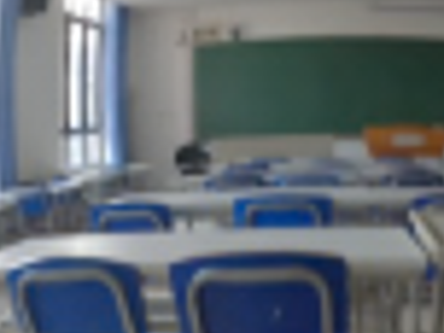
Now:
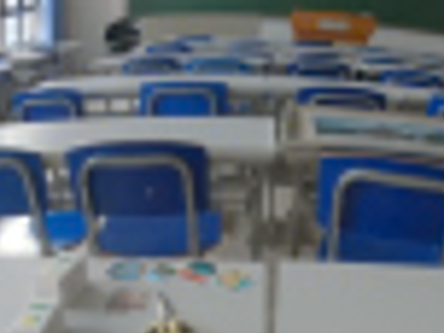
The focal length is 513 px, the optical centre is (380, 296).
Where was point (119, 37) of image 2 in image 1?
[190, 160]
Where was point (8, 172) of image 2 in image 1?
[96, 286]
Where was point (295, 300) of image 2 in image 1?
out of view
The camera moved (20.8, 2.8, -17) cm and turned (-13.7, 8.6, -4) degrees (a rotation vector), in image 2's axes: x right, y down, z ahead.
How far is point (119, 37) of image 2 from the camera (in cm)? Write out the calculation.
Match in image 1: (190, 160)
Lens distortion: too large to triangulate
Depth by eye: about 513.7 cm
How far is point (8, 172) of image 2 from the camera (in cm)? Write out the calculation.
Match in image 1: (96, 286)
Lens distortion: too large to triangulate
Depth by eye: about 102.6 cm
